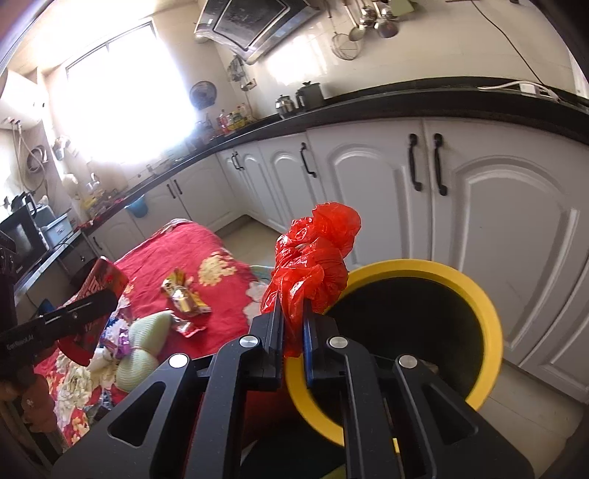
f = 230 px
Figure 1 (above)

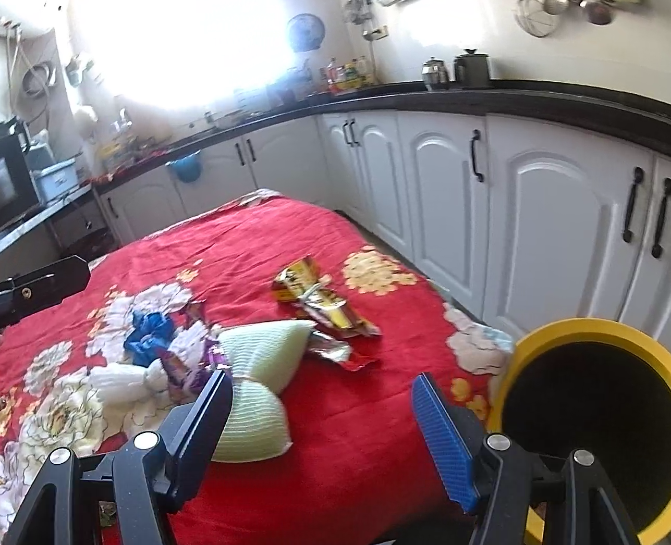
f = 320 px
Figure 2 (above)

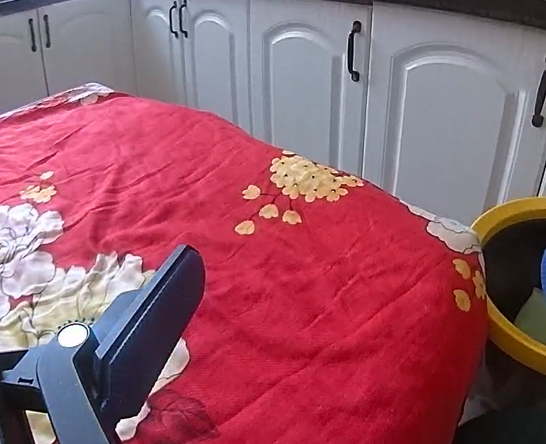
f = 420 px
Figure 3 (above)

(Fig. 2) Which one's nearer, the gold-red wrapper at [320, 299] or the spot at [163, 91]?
The gold-red wrapper at [320, 299].
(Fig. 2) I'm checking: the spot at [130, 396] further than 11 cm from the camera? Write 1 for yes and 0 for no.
1
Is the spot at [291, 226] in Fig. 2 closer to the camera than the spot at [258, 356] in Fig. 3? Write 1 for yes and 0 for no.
0
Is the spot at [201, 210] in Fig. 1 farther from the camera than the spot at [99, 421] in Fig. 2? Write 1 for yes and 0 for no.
1
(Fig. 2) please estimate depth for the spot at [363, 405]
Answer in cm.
About 21.7 cm.
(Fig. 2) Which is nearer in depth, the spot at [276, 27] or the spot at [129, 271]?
The spot at [129, 271].
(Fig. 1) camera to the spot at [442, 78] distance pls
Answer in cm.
About 56.2 cm.
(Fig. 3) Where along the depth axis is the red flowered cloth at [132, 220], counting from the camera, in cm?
About 35.4 cm.
